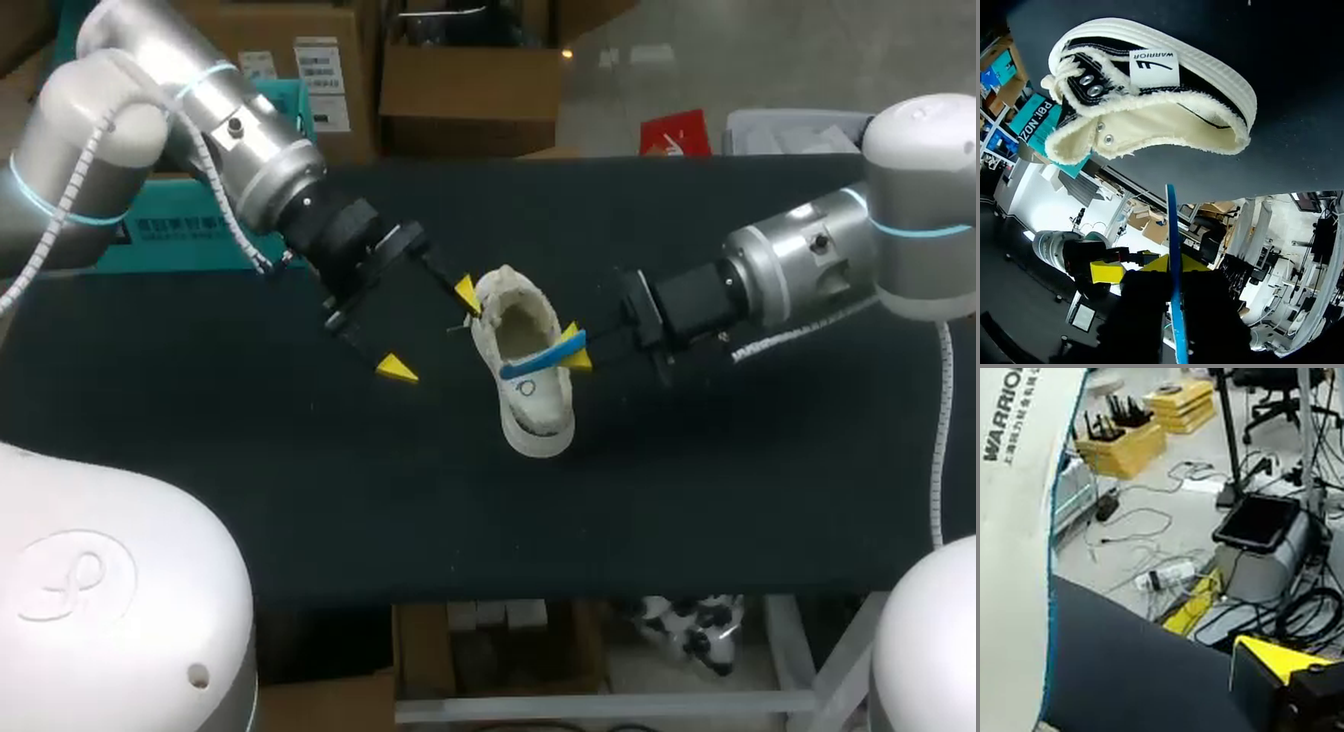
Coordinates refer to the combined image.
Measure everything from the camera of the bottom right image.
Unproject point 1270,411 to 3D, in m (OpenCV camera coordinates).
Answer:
(0.731, -0.871, 2.360)

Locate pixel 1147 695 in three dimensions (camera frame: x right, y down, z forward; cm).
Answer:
(-0.9, 12.3, 31.2)

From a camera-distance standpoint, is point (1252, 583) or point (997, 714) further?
point (1252, 583)

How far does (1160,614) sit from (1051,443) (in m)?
1.297

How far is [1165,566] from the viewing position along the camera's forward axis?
1.623 meters

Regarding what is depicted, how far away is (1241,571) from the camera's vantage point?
113.8 cm

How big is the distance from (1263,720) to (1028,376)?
16.1cm

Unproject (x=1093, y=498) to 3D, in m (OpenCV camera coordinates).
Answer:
(-0.363, -0.276, 2.049)

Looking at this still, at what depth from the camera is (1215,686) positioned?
308 millimetres

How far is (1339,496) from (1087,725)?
1.069m

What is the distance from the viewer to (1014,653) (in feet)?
0.544

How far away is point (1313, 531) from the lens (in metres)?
1.191

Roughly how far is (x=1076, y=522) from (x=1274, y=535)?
1.201m

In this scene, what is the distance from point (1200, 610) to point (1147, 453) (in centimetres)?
137.9

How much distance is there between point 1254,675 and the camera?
0.099 meters

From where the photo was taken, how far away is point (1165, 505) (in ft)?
6.633

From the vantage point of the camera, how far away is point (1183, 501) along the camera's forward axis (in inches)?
78.97

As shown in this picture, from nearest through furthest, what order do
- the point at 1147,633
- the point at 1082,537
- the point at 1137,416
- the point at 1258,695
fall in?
the point at 1258,695 → the point at 1147,633 → the point at 1082,537 → the point at 1137,416

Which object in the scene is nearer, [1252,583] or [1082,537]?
[1252,583]

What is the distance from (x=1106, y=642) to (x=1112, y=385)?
2705 mm

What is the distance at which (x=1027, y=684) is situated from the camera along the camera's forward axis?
16.5 centimetres

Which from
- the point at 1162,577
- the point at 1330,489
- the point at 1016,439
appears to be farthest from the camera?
the point at 1162,577

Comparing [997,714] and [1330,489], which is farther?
[1330,489]
